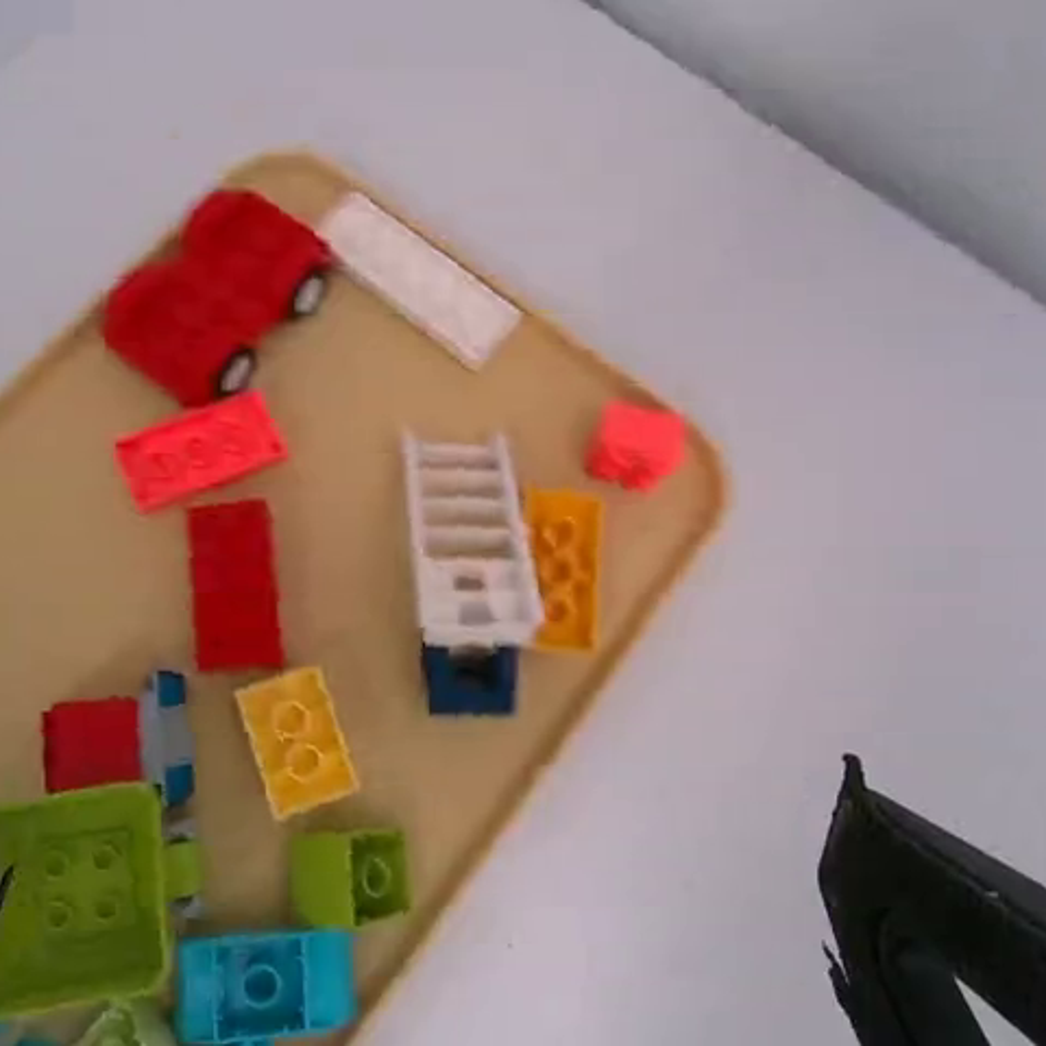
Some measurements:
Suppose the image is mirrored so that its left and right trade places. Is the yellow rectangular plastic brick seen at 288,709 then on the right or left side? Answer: right
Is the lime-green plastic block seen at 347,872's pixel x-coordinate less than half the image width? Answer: yes
